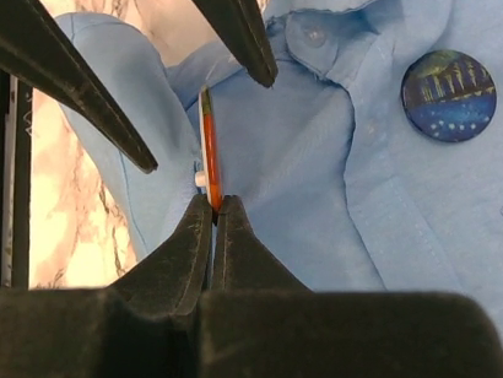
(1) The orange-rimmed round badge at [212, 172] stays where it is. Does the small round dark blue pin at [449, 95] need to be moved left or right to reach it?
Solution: Left
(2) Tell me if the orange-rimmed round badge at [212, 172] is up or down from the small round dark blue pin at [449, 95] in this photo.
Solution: Down
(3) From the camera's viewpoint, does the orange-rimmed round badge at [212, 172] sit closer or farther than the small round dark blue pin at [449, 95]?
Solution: Closer
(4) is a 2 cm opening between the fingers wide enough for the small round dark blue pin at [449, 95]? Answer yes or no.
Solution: No
